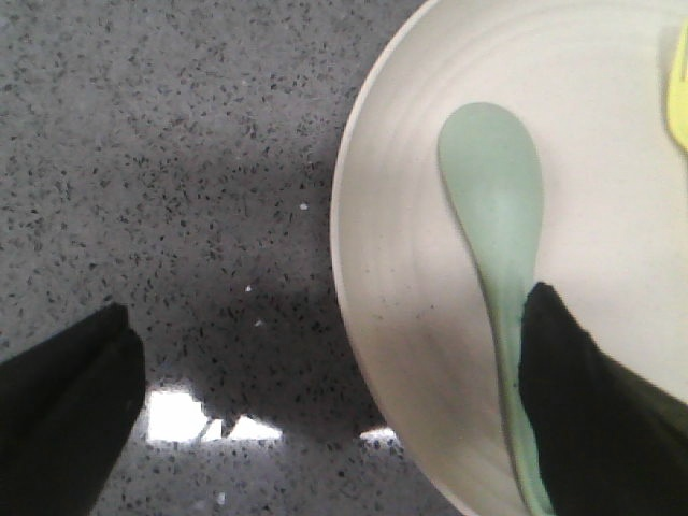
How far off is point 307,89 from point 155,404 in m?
0.133

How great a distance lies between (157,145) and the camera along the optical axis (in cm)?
20.6

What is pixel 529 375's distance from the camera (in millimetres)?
96

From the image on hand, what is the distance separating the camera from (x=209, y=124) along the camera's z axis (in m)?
0.208

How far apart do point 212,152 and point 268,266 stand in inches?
1.97

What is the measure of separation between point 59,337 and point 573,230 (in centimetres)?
18.3

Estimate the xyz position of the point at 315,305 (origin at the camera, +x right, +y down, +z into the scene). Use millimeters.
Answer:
(-11, 27, 199)

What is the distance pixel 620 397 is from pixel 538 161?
13.9 centimetres

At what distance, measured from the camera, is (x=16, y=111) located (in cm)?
20.5

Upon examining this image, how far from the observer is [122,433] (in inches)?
3.43

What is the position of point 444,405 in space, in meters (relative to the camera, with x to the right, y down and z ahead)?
(0.036, 0.063, 0.193)

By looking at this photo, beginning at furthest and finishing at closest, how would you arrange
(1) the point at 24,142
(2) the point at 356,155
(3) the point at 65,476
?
(1) the point at 24,142
(2) the point at 356,155
(3) the point at 65,476

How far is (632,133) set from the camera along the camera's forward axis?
0.213 m

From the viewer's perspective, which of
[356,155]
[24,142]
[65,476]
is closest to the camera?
[65,476]

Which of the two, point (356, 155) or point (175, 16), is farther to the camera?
point (175, 16)

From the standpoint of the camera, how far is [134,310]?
0.639ft

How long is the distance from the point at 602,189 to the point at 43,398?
20.2 cm

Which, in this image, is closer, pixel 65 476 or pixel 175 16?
pixel 65 476

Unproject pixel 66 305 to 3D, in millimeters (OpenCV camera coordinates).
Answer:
(-102, 26, 194)

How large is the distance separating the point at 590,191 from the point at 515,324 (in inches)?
2.43

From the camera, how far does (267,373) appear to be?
19.3cm

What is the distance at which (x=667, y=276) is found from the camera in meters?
0.204
